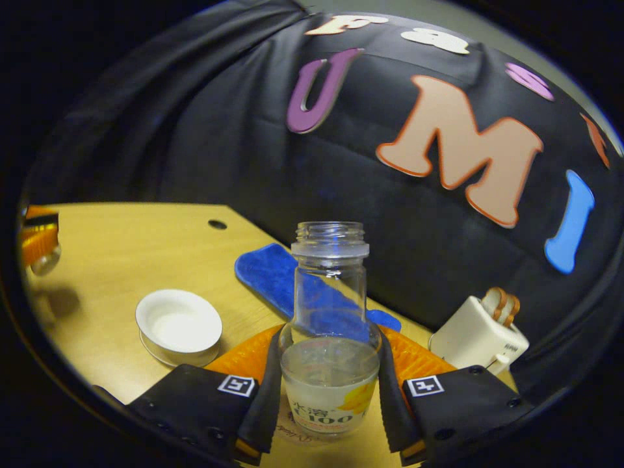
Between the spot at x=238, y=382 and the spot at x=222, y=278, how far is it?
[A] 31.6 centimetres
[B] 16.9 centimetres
A
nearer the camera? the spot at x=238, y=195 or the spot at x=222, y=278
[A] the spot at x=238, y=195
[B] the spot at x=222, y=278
B
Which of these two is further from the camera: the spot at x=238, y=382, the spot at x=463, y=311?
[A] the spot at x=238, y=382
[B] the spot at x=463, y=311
B
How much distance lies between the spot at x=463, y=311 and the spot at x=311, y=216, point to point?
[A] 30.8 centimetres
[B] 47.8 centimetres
B
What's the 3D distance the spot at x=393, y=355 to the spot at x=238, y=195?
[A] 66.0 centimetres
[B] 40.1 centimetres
A
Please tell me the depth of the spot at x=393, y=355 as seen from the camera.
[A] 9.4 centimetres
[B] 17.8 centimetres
A
